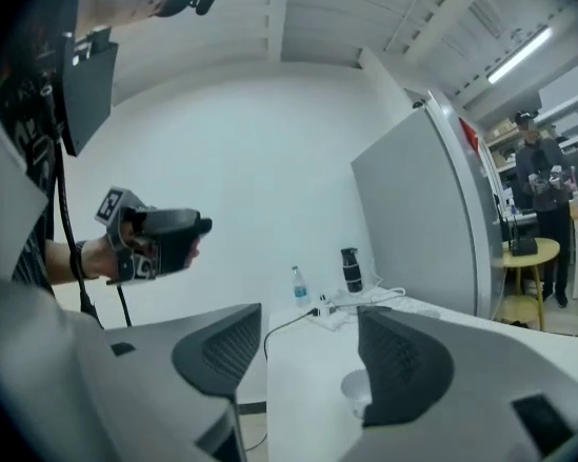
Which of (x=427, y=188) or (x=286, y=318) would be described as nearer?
(x=427, y=188)

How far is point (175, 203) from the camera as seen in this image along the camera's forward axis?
87.4 centimetres

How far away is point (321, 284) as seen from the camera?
882 mm

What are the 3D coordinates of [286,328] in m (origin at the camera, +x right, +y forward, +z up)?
(-0.016, 0.629, -0.422)

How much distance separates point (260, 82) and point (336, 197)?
1.161 meters

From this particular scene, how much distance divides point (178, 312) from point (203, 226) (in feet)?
2.955

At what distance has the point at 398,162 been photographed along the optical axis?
558mm

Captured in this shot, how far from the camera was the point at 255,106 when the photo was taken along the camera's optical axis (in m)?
0.992

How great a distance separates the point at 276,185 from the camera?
930 mm

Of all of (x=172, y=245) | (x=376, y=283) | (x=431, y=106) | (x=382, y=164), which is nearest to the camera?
(x=172, y=245)

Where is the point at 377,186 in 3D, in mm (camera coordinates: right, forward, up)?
(438, 703, 222)

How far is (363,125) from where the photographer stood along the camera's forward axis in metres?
1.043

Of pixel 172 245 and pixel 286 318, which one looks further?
pixel 286 318

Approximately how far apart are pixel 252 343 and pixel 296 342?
1.762 ft

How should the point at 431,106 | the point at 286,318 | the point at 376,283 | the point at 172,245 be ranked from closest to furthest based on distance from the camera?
the point at 172,245 < the point at 431,106 < the point at 286,318 < the point at 376,283

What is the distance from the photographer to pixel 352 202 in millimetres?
954

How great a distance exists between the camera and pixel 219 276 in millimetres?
848

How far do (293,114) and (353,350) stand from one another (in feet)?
4.505

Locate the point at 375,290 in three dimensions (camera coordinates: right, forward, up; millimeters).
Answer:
(461, 758, -331)

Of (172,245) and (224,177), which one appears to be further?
(224,177)

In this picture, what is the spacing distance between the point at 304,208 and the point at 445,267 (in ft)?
2.478

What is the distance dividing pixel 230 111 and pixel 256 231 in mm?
910

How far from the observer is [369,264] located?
3.000 feet
